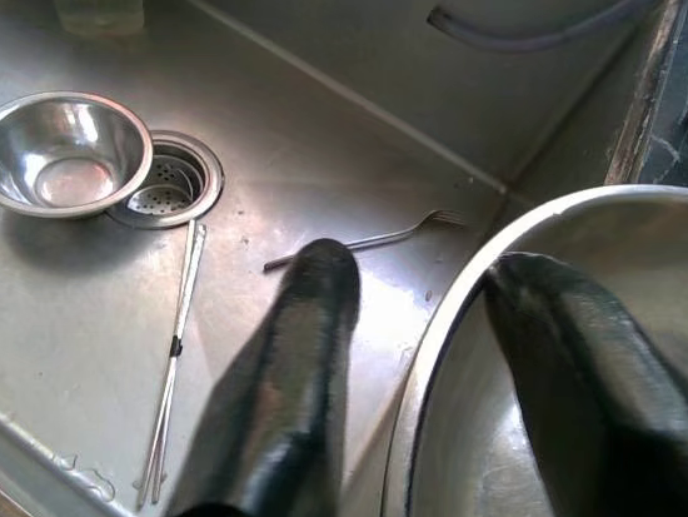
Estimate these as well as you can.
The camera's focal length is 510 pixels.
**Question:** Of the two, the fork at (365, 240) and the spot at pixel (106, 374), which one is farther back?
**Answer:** fork at (365, 240)

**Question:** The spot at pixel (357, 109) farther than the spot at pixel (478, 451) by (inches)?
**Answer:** 15.6

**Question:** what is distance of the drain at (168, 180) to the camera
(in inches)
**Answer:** 17.2

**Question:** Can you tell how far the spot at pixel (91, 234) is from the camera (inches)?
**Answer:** 15.4

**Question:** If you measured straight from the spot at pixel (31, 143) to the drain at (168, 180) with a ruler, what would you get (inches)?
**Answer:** 4.1

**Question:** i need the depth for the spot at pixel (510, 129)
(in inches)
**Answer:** 17.5

